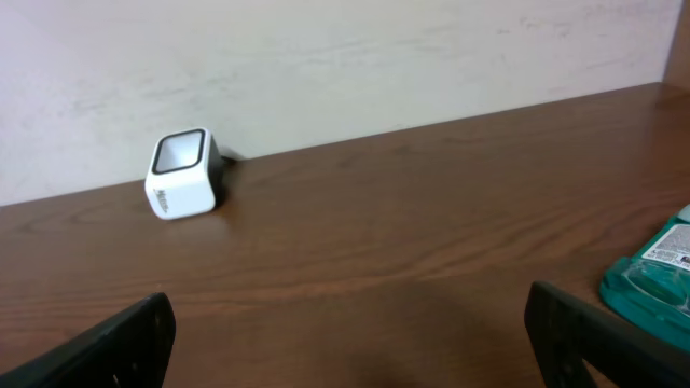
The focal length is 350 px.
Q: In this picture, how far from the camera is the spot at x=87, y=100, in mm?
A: 570 mm
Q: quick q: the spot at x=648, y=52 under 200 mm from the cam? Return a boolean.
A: false
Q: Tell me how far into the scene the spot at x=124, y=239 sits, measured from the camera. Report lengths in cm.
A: 47.2 cm
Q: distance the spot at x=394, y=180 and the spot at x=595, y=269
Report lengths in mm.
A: 247 mm
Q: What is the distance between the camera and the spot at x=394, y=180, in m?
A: 0.476 m
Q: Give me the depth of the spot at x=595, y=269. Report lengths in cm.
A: 29.2 cm
